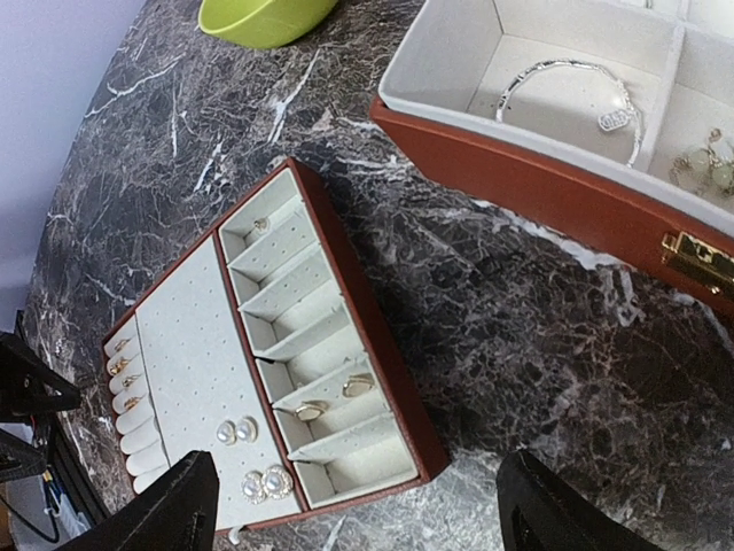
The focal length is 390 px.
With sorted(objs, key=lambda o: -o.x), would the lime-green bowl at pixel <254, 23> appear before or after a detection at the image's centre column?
after
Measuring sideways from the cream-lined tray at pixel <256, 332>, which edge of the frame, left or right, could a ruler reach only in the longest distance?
right
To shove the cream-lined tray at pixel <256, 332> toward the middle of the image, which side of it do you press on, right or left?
left
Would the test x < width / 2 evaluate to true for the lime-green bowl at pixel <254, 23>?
yes
